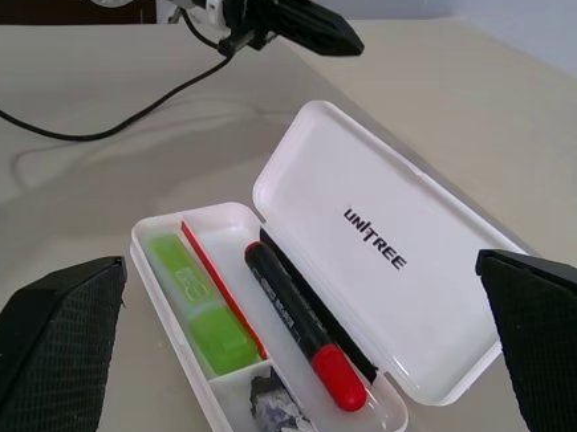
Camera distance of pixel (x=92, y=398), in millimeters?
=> I'd say 80 mm.
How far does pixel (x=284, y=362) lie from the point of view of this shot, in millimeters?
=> Roughly 272 mm from the viewpoint.
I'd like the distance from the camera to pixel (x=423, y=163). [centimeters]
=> I'd estimate 49.0 cm.
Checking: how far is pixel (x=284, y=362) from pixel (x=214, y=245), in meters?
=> Close to 0.104 m.
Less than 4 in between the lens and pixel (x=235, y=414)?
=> No.
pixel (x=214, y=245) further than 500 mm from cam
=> No.
